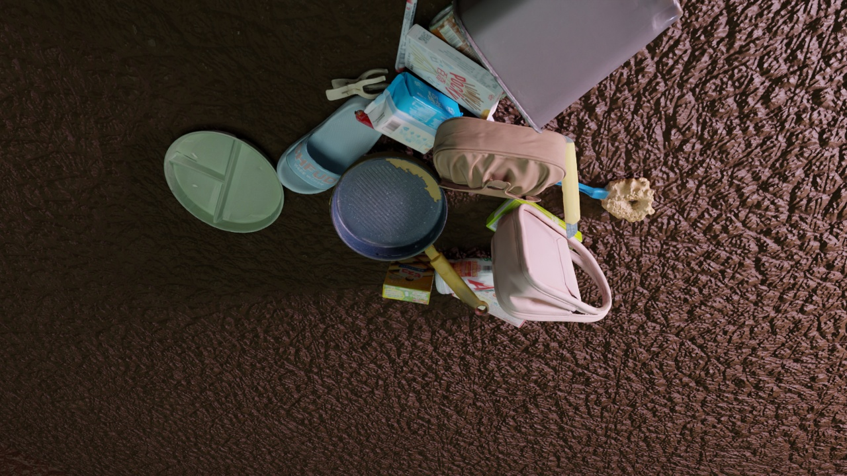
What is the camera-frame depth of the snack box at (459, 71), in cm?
88.4
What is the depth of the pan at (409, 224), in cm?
105.0
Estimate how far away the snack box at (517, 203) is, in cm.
110.8
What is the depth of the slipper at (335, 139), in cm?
103.1
